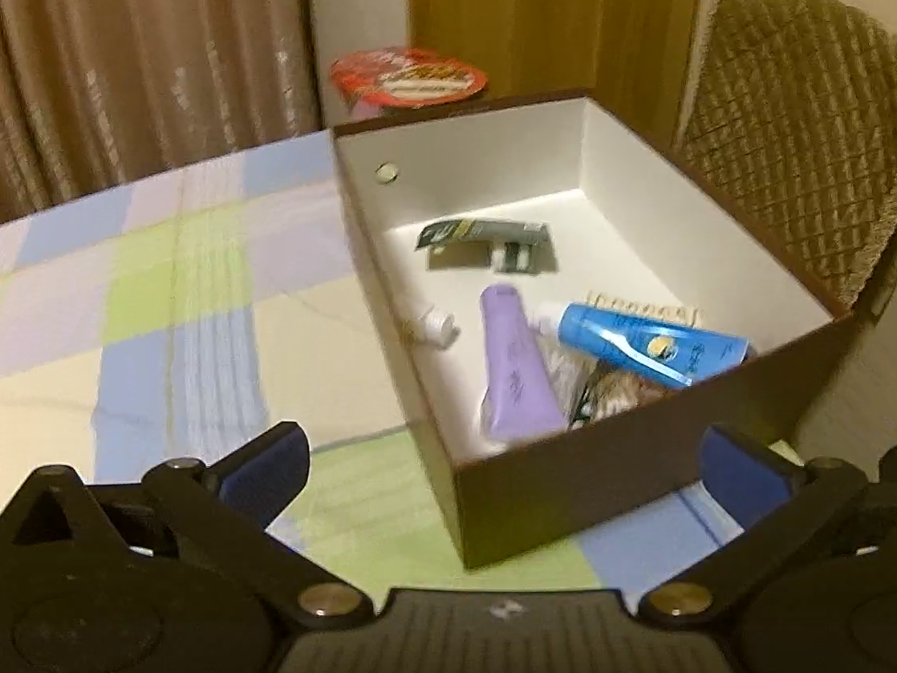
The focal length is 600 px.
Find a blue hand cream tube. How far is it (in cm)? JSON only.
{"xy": [671, 354], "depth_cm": 34.9}
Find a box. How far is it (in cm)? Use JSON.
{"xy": [636, 229], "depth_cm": 51.4}
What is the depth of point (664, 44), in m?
0.909
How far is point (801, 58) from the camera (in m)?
0.682
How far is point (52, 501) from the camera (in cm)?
7.1
